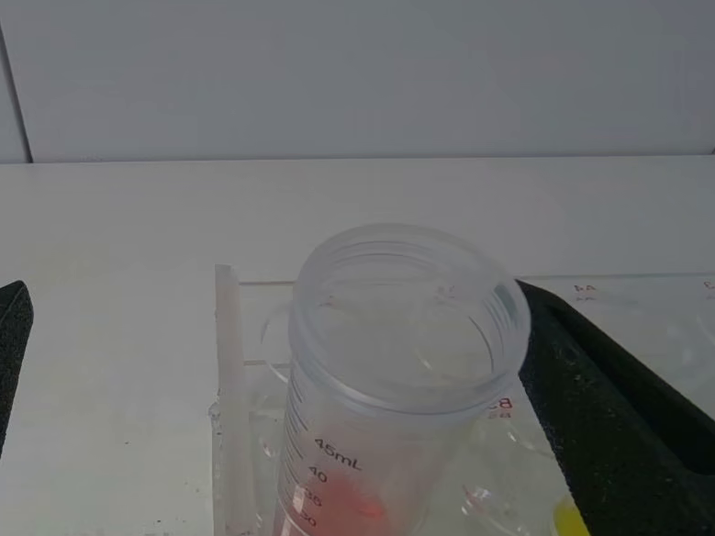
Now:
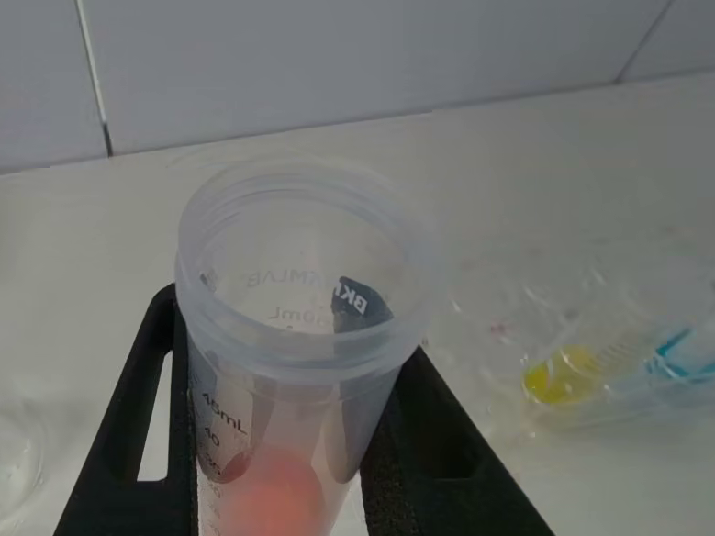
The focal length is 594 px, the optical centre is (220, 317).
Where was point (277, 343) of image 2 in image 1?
moved
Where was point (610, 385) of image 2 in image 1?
out of view
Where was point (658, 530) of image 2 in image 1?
out of view
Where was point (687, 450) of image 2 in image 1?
out of view
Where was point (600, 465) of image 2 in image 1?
out of view
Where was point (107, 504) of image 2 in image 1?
on the gripper
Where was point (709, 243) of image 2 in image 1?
out of view
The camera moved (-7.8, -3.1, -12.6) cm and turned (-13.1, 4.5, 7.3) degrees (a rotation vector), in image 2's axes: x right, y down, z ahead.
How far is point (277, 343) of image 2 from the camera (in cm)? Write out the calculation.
Match in image 1: it moved, so can't triangulate
Estimated depth ≈ 7.9 cm
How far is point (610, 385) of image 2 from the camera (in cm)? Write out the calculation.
Match in image 1: out of view, so can't triangulate
Estimated depth ≈ 33.1 cm
